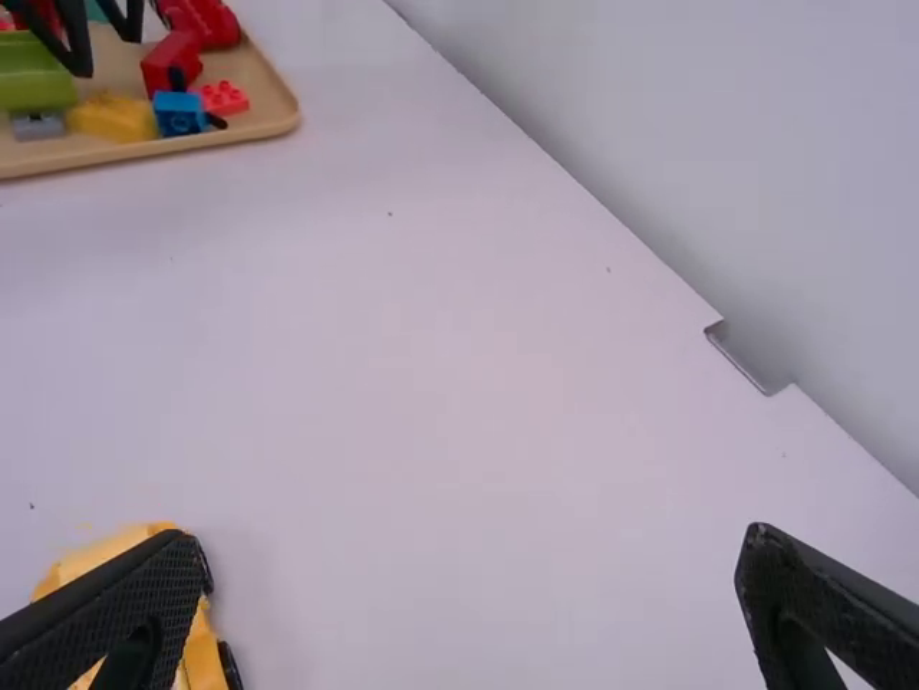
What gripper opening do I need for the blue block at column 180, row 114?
Roughly 35mm

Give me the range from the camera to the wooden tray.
Roughly 481mm

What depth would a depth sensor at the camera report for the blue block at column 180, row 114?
Roughly 418mm

